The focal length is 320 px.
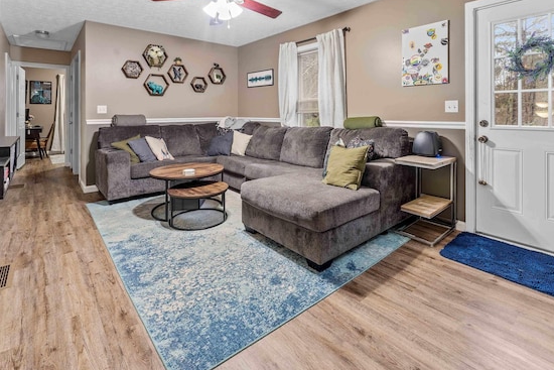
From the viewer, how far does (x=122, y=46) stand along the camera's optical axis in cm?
462

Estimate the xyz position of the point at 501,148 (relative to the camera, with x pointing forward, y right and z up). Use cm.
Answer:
(265, 193, 31)

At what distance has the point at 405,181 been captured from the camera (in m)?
2.96

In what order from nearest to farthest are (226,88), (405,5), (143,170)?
(405,5), (143,170), (226,88)

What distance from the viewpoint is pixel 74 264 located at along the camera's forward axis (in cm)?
244

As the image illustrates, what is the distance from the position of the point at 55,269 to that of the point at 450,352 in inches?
100

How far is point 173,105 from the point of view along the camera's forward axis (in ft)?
17.2

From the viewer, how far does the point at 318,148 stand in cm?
377

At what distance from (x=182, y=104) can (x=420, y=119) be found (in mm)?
3796

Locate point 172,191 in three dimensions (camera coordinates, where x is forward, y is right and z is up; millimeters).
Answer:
(3131, -1005, -54)

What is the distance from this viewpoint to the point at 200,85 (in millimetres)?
5502

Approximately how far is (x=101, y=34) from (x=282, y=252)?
13.3 ft

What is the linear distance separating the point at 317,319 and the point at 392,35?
302 cm

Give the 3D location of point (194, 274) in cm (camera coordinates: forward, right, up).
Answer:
(225, -56, -62)

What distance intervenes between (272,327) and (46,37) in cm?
595

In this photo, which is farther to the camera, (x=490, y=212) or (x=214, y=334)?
(x=490, y=212)

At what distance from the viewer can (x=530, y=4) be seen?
237cm

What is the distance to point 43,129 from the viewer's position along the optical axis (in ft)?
31.0

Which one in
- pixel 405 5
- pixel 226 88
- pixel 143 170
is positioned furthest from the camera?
pixel 226 88

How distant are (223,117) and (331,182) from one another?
3.68 m

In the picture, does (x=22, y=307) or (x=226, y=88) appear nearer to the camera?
(x=22, y=307)

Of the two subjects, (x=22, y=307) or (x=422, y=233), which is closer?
(x=22, y=307)

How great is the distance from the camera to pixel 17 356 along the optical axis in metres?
1.53
